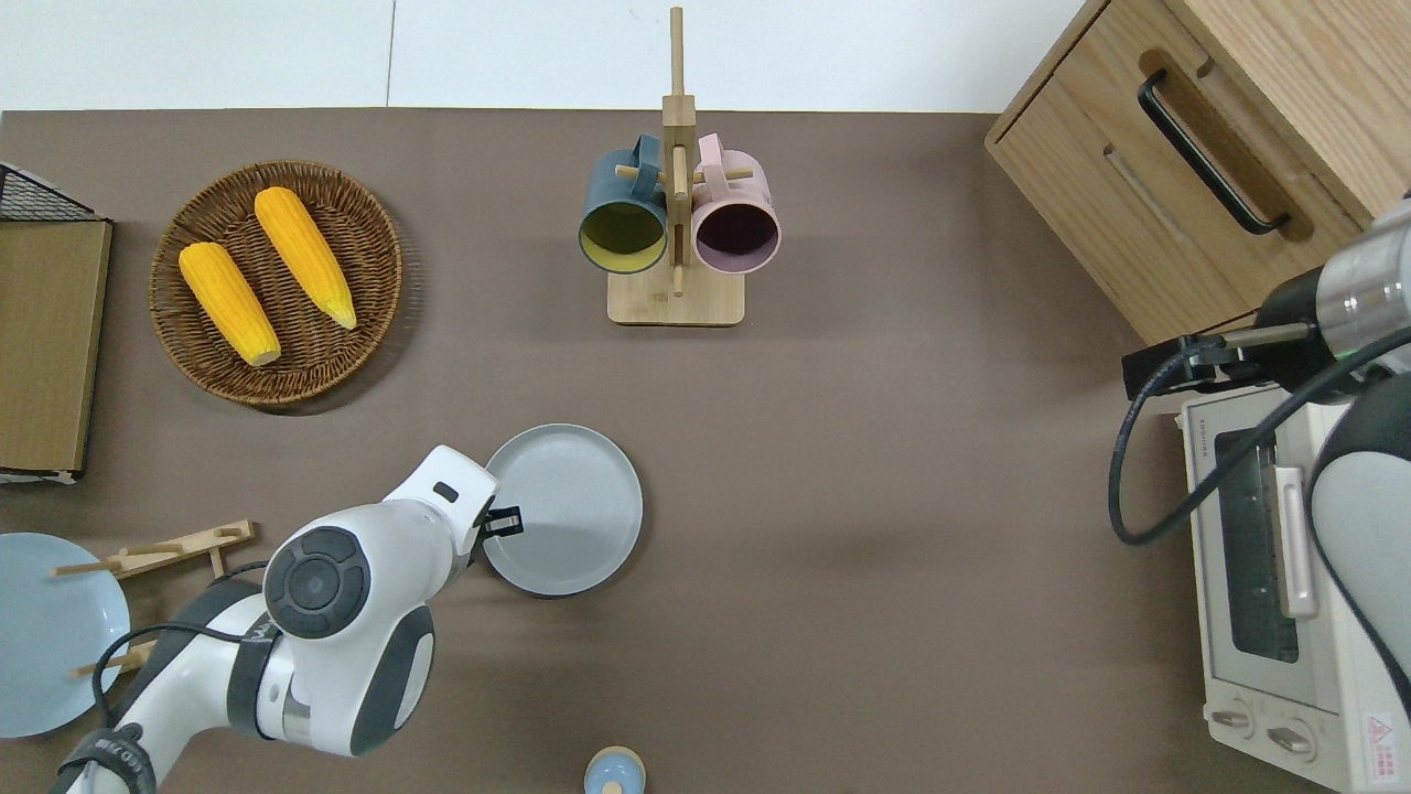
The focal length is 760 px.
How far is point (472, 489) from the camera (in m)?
0.643
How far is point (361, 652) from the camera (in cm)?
51.4
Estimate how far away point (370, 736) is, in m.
0.530
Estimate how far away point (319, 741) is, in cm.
52.3
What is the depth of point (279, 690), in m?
0.519
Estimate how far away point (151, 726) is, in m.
0.485
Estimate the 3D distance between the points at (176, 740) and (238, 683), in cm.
4.9
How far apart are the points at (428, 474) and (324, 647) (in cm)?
17.7
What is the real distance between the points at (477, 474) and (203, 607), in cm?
21.1
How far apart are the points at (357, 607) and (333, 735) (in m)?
0.103
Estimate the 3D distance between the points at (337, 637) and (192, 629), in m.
0.126
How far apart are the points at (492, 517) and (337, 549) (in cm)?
24.5
